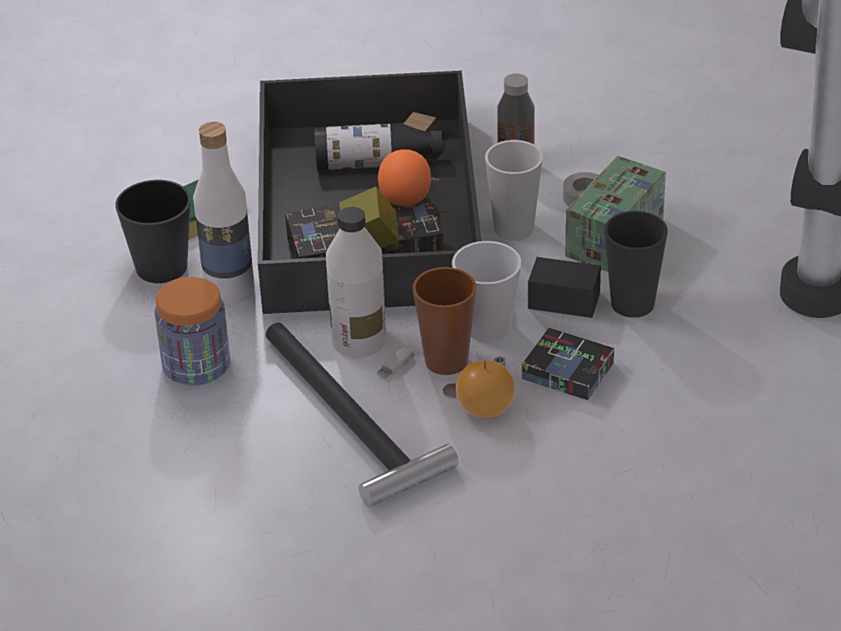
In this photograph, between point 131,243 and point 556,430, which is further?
point 131,243

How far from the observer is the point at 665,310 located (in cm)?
253.3

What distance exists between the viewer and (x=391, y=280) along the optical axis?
2526mm

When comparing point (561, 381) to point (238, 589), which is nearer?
point (238, 589)

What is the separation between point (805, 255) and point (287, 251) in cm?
62.0

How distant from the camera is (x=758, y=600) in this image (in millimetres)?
2180

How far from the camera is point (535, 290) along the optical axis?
2.520 metres

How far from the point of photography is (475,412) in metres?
2.373

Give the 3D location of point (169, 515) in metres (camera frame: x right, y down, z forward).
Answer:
(-0.265, 0.211, 2.296)

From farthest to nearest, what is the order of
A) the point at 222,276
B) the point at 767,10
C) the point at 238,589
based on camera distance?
the point at 767,10 → the point at 222,276 → the point at 238,589

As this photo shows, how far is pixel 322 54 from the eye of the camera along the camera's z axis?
2973mm

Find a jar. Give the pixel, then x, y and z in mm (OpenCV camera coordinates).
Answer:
(191, 331), at (-252, 18, 2397)

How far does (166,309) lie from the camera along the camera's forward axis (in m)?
2.397

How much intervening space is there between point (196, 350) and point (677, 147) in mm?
730

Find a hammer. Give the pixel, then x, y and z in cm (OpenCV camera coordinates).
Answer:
[363, 426], at (-6.2, 12.1, 235.8)

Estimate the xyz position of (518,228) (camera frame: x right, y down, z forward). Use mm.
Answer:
(119, -105, 2629)

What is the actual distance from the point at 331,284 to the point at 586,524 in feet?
1.335

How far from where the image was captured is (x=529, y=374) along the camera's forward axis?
2435 mm

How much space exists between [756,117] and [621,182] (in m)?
0.312
